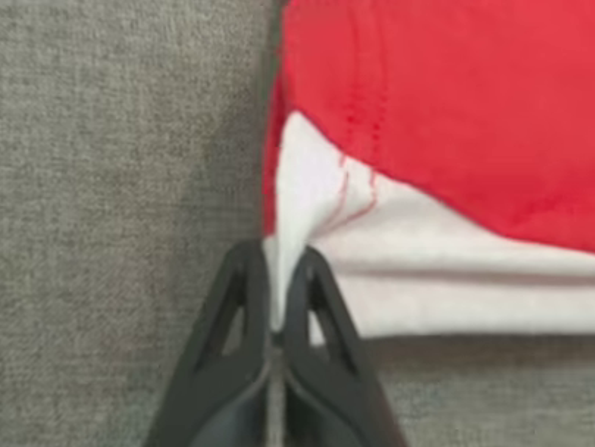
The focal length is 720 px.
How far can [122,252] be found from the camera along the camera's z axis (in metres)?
0.128

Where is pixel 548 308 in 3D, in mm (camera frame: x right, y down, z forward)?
(55, 18, 160)

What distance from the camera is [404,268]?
0.147 metres

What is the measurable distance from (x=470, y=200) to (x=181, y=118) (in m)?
0.065

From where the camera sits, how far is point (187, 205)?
137 mm

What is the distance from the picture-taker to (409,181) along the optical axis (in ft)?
0.502

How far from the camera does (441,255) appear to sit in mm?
150

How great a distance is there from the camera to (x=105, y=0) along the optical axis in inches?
5.73

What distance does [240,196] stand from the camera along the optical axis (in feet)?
0.468

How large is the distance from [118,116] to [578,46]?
0.122 m

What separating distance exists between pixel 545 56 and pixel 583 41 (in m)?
0.016

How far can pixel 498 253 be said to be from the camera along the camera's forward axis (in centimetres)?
15.5

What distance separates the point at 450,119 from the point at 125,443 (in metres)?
0.098

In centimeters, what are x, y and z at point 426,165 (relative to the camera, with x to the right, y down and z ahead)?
(2.8, -1.3, 15.5)

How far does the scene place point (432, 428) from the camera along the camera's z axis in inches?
5.72

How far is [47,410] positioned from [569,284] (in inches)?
4.52

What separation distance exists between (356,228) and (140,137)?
47 millimetres

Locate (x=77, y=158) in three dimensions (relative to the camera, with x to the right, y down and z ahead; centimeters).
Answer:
(-4.1, -1.2, 13.0)
